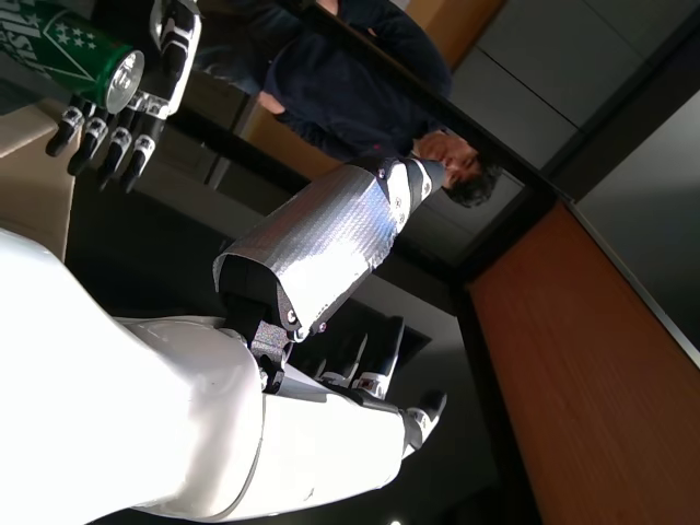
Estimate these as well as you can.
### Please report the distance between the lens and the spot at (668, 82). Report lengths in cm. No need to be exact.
Somewhere near 212 centimetres.

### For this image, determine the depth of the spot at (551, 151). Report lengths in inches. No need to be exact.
I'd estimate 100 inches.

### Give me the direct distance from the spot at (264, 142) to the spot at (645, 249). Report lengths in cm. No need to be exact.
I get 231 centimetres.

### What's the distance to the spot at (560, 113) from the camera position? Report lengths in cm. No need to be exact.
Looks like 241 centimetres.

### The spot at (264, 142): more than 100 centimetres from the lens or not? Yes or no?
yes

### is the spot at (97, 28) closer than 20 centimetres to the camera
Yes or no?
no

